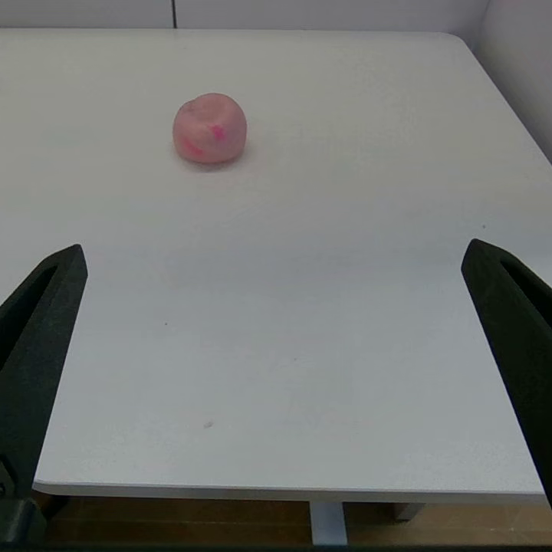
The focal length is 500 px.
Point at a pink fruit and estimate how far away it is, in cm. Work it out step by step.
Position in the image: (211, 123)
Opposite edges: (173, 128), (246, 128)
Size in pixels = 246 - 173 = 73 px
Actual size ~ 5.9 cm
Distance from the camera = focal length * actual size / size in pixels = 500 * 5.9 / 73 = 40.4 cm
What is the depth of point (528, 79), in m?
0.495
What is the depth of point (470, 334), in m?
0.285
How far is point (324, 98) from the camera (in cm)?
48.6
